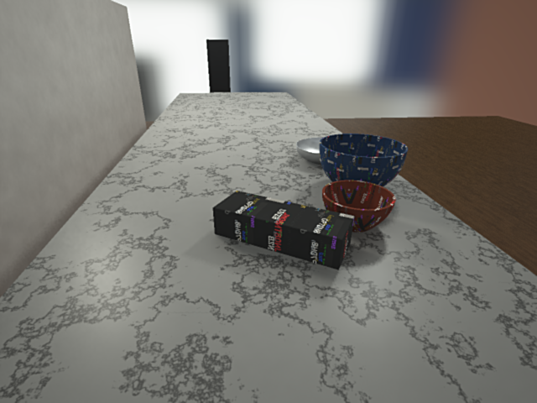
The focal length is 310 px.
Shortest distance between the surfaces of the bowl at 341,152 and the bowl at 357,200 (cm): 2.1 centimetres
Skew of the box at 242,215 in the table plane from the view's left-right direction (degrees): 26 deg
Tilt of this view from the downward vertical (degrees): 64 deg
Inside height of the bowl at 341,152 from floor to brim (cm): 7.3 centimetres
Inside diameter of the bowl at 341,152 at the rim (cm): 14.5 centimetres
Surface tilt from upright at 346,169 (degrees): 10 deg
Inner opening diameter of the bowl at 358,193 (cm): 9.4 centimetres
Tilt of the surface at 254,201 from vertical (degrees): 90 deg
